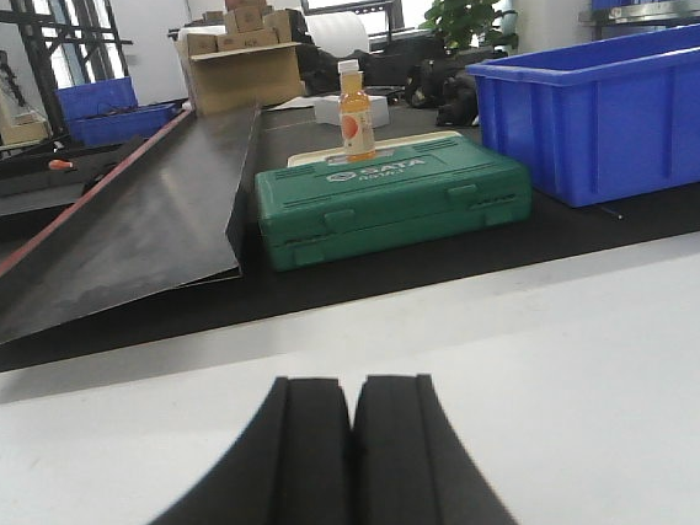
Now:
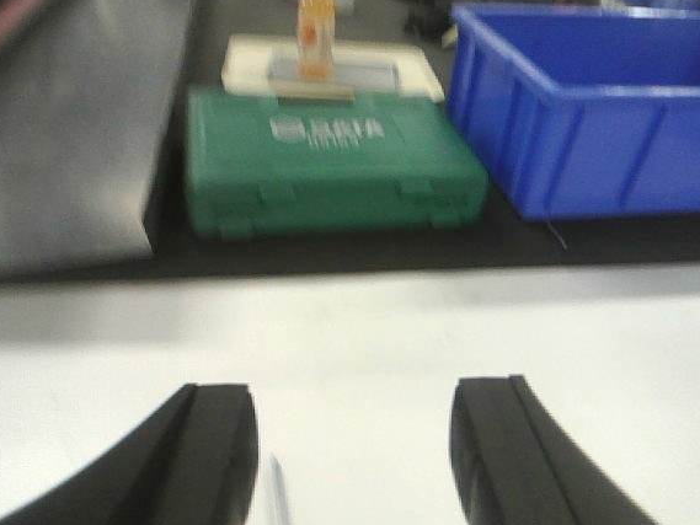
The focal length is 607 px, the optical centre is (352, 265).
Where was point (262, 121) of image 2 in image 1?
[318, 175]
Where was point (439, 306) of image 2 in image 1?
[511, 286]
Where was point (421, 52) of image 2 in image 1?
[454, 132]
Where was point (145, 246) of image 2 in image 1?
[233, 260]
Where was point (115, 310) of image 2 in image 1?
[215, 341]
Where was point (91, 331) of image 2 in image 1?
[197, 357]
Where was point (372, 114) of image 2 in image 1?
[413, 156]
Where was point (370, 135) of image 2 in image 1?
[414, 165]
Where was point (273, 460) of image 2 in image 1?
hidden
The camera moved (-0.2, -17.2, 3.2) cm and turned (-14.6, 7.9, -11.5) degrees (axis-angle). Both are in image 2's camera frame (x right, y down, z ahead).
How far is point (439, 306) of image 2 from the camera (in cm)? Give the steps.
Match in image 1: (511, 286)
Lens distortion: small
Corrected for the turn = (511, 286) rotated by (14.6, -7.9, 11.5) degrees = (435, 155)
Parallax in y = 155 - 306 = -151 px
Pixels from centre = 155 - 265 = -110 px
Depth = (focal length * move down - pixels from centre * move ahead) / parallax = (607 * (-17.2) - (-110) * 3.2) / (-151) = (-10440.4 - (-352)) / (-151) = -10088.4 / (-151) = 66.8 cm
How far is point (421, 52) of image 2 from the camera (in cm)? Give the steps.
Match in image 1: (454, 132)
Lens distortion: small
Corrected for the turn = (454, 132) rotated by (14.6, -7.9, 11.5) degrees = (417, -22)
Parallax in y = -22 - 52 = -74 px
Pixels from centre = -22 - 265 = -287 px
Depth = (focal length * move down - pixels from centre * move ahead) / parallax = (607 * (-17.2) - (-287) * 3.2) / (-74) = (-10440.4 - (-918.4)) / (-74) = -9522 / (-74) = 128.7 cm
